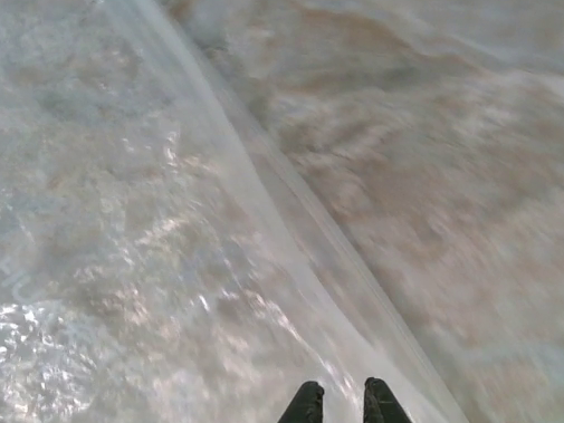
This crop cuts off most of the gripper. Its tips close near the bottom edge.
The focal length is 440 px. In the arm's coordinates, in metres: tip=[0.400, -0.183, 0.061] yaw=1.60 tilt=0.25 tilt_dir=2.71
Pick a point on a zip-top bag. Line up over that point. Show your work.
Zip-top bag: at (116, 262)
Where the gripper would land: (325, 311)
Gap right in the image ≈ -0.066 m
Gap up in the image ≈ 0.018 m
Image right, in the arm's axes = (cos(yaw), sin(yaw)) = (cos(1.60), sin(1.60)) = (-0.029, 1.000)
Image up, in the arm's axes = (-sin(yaw), cos(yaw)) = (-1.000, -0.029)
Move = gap right × image right + gap up × image up = -0.066 × (-0.029, 1.000) + 0.018 × (-1.000, -0.029) = (-0.016, -0.067) m
Goal = tip + move = (0.400, -0.183) + (-0.016, -0.067) = (0.384, -0.250) m
Distance to move = √((-0.016)² + (-0.067)²) = 0.069 m
Lined up to begin with (within 0.02 m)? 0.069 ≥ 0.02, so no
